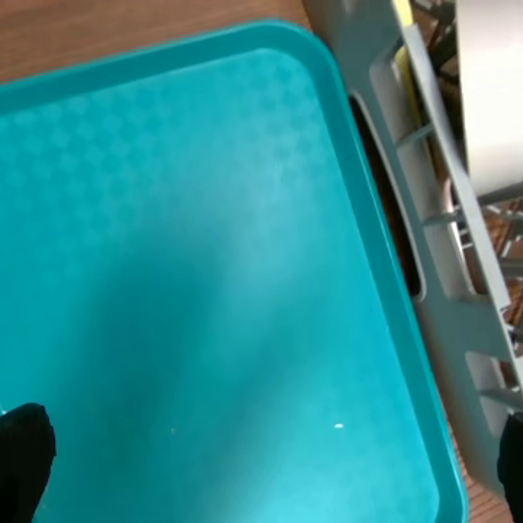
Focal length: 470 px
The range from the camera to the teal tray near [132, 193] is 32 cm.
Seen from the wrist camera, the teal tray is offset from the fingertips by 10 cm left.
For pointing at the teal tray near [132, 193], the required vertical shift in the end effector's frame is down.
